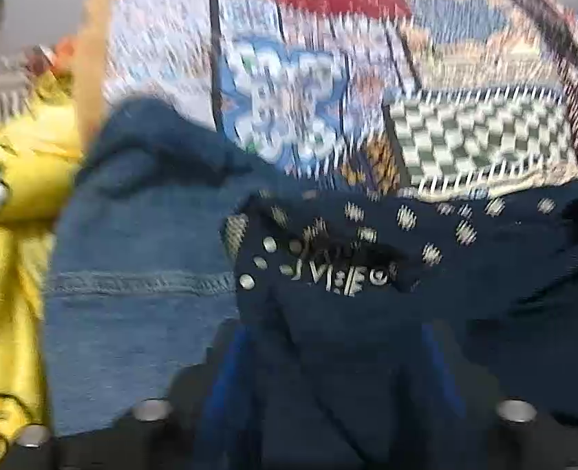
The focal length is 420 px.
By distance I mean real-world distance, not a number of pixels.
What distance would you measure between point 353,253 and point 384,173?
0.356ft

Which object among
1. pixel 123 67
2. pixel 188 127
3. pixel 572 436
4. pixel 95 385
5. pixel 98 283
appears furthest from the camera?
pixel 123 67

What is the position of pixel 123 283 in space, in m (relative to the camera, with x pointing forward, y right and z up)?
(0.254, -0.106, -0.031)

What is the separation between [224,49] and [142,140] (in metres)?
0.137

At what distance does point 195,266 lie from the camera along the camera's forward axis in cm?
28.1

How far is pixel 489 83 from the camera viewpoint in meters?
0.365

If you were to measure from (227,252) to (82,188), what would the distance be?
4.55 inches

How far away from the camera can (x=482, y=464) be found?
64mm

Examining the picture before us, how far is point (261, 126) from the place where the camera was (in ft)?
1.209

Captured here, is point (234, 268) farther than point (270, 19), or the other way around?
point (270, 19)

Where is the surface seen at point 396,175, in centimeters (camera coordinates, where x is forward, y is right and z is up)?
(31.5, 8.2, 4.6)

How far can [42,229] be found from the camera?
296mm

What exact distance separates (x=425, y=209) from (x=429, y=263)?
0.033 m

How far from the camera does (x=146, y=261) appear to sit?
0.878 ft

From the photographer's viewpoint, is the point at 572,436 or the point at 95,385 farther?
the point at 95,385

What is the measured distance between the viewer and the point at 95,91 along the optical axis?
318mm

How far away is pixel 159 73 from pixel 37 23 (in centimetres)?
119.2

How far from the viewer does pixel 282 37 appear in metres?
0.379

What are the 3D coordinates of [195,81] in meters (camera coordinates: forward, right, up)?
(0.348, -0.084, 0.133)

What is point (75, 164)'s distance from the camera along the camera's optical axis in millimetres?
308

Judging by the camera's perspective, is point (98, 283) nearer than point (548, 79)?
Yes

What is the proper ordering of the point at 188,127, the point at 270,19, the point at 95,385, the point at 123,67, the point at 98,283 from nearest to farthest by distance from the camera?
the point at 95,385
the point at 98,283
the point at 188,127
the point at 123,67
the point at 270,19

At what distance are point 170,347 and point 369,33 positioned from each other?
0.383 m
